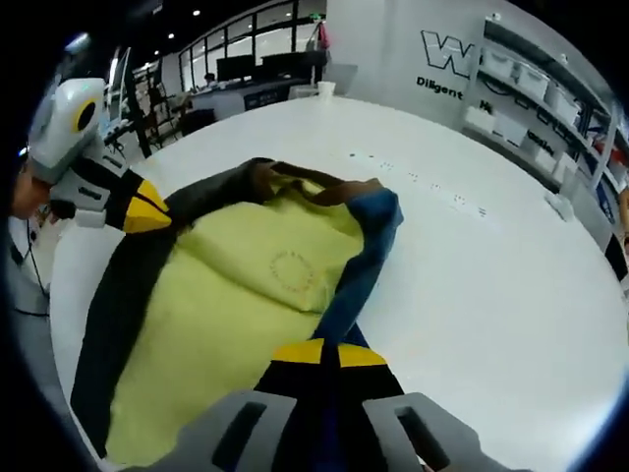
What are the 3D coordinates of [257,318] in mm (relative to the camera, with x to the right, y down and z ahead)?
(-50, 52, 138)

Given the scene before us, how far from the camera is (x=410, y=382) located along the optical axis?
11.4cm

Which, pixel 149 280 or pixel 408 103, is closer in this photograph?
pixel 149 280

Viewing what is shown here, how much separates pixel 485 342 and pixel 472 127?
186.1 cm

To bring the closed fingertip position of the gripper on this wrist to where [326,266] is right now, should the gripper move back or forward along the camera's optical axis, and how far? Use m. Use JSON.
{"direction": "forward", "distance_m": 0.039}

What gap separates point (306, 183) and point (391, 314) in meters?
0.15

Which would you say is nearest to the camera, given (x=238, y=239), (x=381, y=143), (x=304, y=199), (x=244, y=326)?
(x=244, y=326)

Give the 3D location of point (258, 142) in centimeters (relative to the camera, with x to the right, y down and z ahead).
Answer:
(-13.2, -20.3, 35.4)

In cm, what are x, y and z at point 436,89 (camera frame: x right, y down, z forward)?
(119.0, -168.9, 153.1)

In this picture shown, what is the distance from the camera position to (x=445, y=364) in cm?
12.0

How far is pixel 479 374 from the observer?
11.0cm

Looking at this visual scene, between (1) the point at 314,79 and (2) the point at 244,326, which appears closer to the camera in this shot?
(2) the point at 244,326

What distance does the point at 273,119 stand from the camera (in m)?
0.47

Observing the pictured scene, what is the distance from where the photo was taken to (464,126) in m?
1.24

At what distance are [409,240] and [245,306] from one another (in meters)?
0.16

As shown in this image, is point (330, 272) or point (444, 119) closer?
point (330, 272)

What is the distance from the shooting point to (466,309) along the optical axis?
5.92 inches

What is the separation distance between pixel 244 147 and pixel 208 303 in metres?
0.31

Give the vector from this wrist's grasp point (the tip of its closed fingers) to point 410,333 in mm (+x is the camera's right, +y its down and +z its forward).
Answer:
(52, 11, 10)

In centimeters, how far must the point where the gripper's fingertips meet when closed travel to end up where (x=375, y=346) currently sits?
2.8

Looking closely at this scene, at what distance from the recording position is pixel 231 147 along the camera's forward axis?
340mm

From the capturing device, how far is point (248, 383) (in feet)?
0.35

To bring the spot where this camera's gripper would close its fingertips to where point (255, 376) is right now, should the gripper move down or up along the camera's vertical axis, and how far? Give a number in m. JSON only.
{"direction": "down", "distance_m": 0.030}

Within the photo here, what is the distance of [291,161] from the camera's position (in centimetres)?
29.7

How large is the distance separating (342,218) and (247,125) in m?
0.44

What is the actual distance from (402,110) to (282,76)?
4.823ft

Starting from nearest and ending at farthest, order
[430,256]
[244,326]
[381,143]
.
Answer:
[244,326], [430,256], [381,143]
